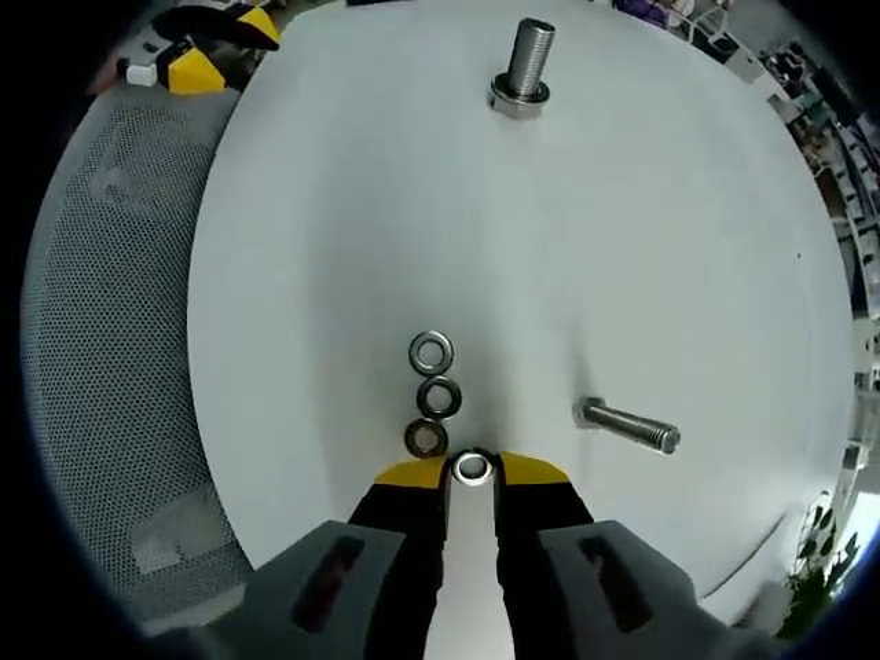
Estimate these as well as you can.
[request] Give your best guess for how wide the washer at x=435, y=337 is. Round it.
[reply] around 2cm
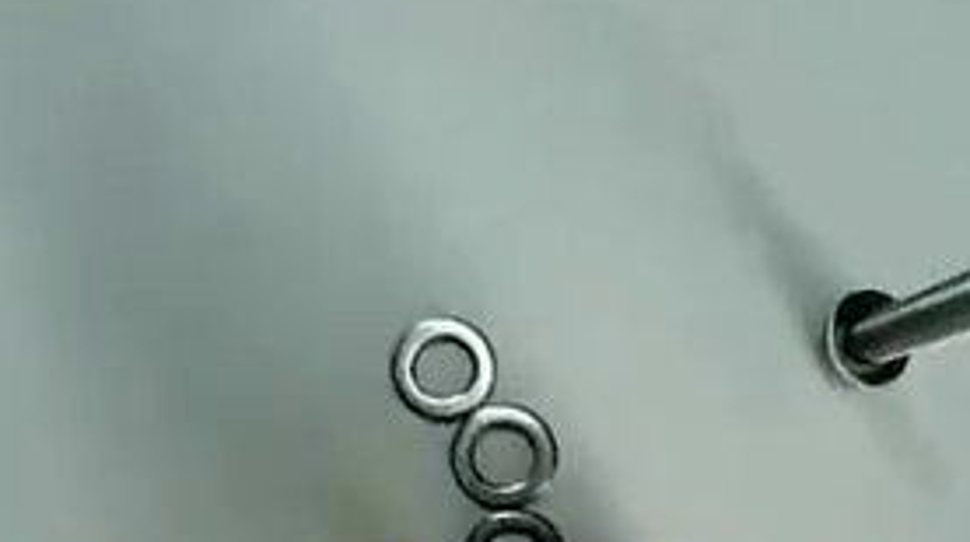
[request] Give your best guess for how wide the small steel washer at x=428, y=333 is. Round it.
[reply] around 2cm
